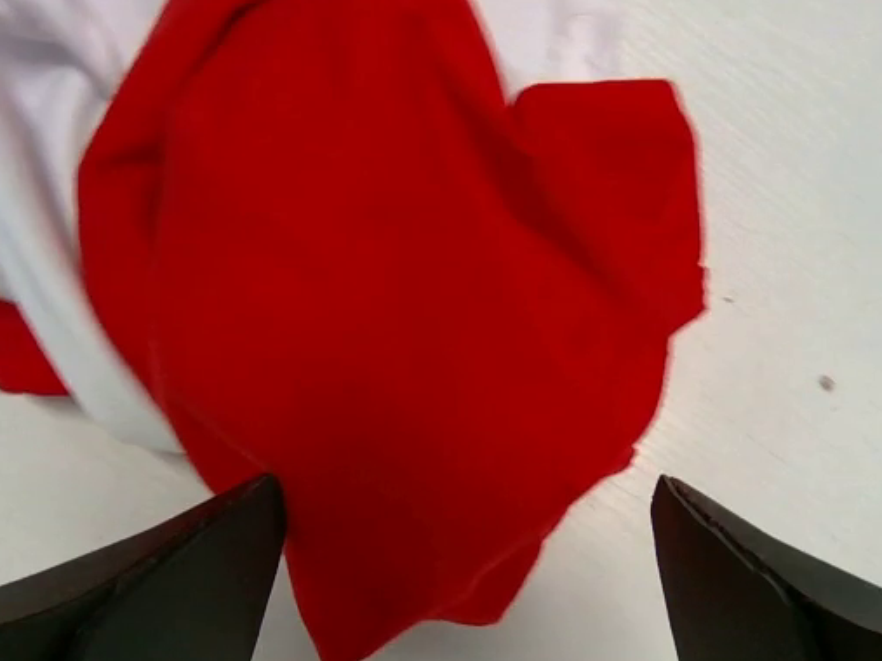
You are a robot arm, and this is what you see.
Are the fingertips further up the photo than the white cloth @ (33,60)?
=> no
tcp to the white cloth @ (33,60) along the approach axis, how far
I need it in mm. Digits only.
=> 107
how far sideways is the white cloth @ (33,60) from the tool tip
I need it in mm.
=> left 119
